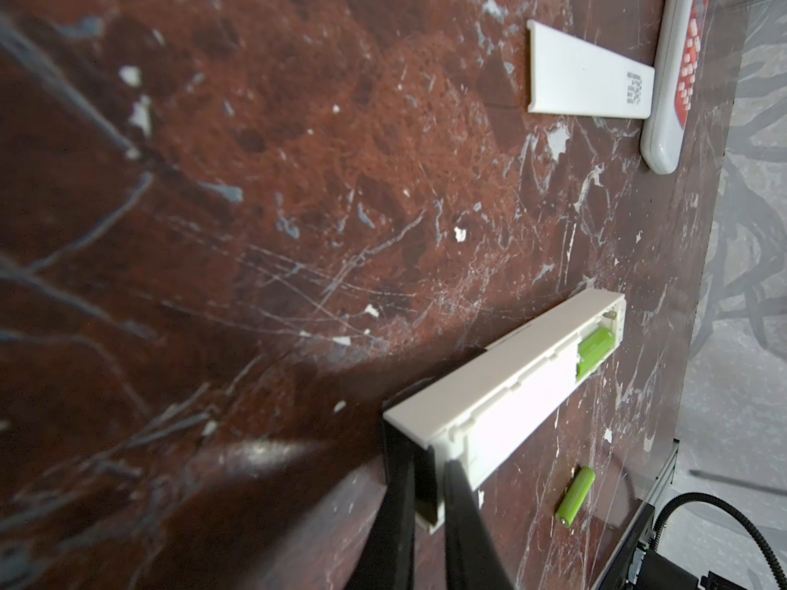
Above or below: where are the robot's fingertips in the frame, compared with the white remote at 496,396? Below.
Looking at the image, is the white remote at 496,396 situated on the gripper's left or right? Right.
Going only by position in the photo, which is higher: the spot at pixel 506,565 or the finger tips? The finger tips.
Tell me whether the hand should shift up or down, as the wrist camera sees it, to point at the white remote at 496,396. Up.
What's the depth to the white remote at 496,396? 10.7 cm.
